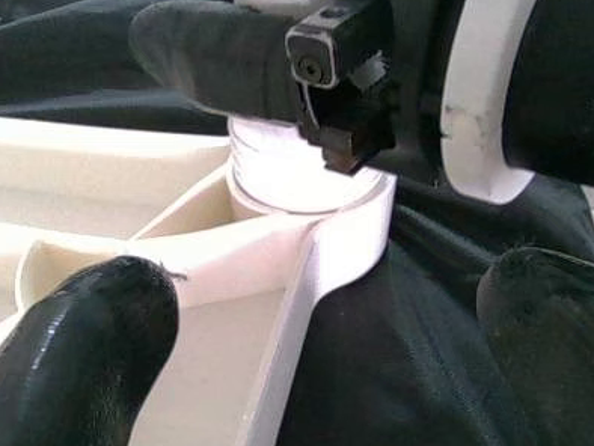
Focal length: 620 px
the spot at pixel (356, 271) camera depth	0.234 metres.
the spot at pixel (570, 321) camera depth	0.074 metres.
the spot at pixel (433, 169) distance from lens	0.136 metres.
